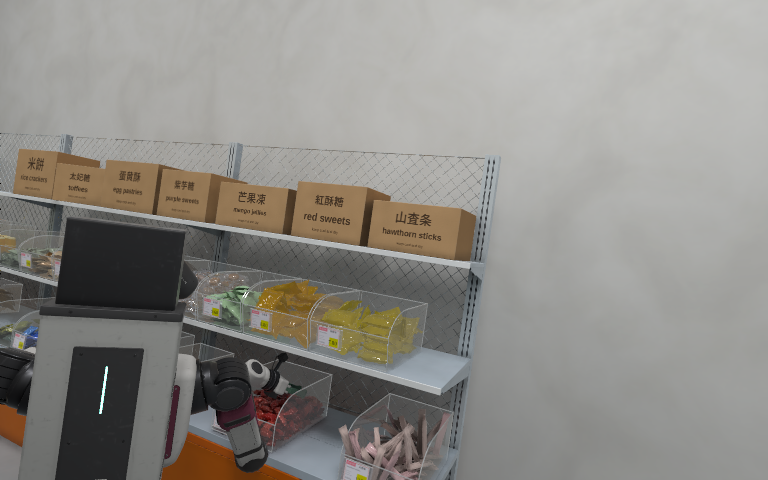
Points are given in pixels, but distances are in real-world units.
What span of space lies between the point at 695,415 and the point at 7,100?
4.39 m

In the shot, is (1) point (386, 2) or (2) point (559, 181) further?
(1) point (386, 2)

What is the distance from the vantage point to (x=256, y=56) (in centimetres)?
217.3

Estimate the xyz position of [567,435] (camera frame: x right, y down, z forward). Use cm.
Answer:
(65.8, 70.1, 151.7)

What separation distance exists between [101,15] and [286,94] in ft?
5.28

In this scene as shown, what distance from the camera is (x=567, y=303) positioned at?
5.055ft

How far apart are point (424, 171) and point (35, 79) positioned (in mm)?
2950

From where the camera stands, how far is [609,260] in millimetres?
1495

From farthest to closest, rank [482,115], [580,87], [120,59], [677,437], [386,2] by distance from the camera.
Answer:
[120,59] → [386,2] → [482,115] → [580,87] → [677,437]

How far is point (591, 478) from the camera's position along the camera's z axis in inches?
58.29

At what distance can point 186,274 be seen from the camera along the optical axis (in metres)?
0.91

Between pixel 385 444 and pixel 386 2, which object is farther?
pixel 386 2

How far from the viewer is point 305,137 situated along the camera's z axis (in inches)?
79.85

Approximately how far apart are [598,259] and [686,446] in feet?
2.15

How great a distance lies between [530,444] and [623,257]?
76.0 cm

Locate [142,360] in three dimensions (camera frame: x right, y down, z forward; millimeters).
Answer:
(-412, 206, 721)

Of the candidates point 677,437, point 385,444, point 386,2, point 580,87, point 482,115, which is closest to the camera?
point 385,444

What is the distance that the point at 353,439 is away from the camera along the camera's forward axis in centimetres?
115.6

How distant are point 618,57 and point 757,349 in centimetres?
106.8

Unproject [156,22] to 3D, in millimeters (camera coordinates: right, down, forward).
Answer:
(-1335, -1277, 2483)

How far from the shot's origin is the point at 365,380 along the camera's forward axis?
6.028 ft

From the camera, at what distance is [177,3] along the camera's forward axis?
242.2 centimetres

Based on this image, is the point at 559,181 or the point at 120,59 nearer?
the point at 559,181
